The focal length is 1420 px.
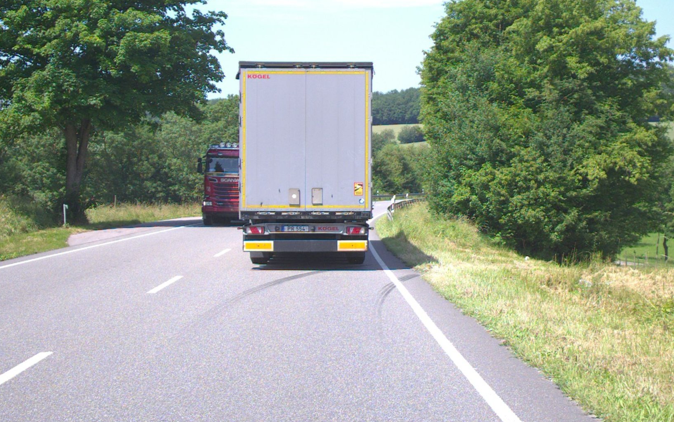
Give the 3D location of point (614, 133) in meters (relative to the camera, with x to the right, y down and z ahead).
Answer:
(10.31, -2.86, 52.65)

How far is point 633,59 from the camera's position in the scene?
53415mm

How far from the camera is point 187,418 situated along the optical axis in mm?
9343

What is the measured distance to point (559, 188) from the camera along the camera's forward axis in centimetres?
5178

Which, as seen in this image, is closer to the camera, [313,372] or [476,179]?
[313,372]

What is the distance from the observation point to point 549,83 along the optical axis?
54544mm

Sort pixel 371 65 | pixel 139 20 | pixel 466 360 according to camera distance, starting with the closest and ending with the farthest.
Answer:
pixel 466 360 → pixel 371 65 → pixel 139 20

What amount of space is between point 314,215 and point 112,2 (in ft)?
106

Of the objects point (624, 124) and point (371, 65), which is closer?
point (371, 65)

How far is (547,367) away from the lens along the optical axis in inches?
477

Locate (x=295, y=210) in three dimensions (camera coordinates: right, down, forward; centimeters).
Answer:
(-77, -2, 2612)

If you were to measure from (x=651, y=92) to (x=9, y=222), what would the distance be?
2502 cm

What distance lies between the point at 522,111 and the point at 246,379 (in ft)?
146

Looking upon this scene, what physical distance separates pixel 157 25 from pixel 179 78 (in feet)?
21.5

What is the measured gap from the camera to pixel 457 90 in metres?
60.1

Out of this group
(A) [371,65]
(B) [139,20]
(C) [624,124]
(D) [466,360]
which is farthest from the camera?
(B) [139,20]

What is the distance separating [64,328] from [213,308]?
2999mm

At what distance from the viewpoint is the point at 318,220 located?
1167 inches

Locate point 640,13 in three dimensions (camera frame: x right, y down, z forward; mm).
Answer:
(11402, -7354, 53155)

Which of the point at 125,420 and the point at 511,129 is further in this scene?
the point at 511,129

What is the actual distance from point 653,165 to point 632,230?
2511mm

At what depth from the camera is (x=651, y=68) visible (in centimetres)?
5477

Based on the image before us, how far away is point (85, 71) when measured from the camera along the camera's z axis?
56753mm
